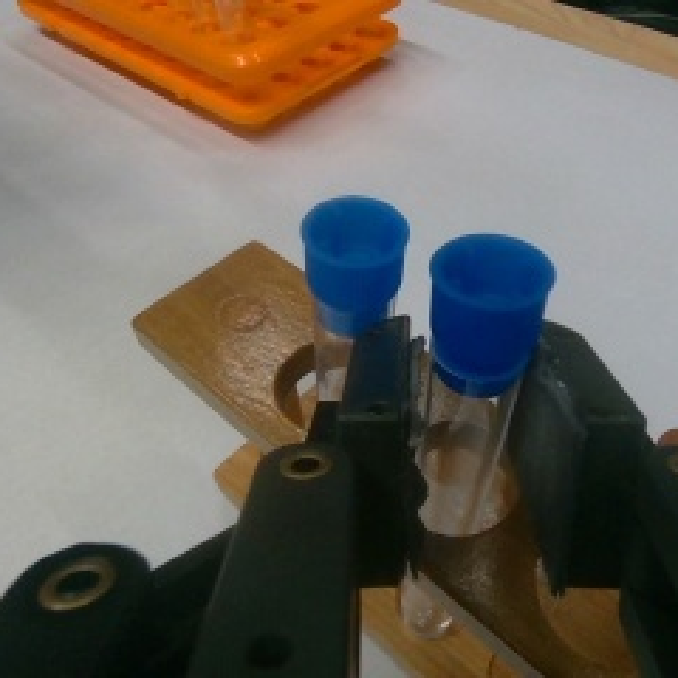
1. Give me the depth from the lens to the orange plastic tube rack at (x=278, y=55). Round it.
29 centimetres
